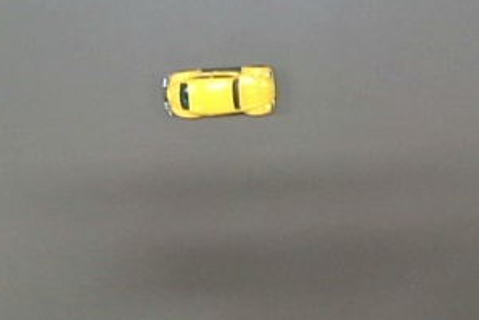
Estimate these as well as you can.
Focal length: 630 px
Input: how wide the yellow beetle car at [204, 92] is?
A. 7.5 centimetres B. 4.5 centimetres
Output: B
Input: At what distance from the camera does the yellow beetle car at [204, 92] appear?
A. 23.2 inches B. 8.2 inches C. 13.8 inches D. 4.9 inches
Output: A
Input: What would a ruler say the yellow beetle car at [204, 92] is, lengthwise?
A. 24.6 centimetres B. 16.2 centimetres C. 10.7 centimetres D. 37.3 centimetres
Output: C
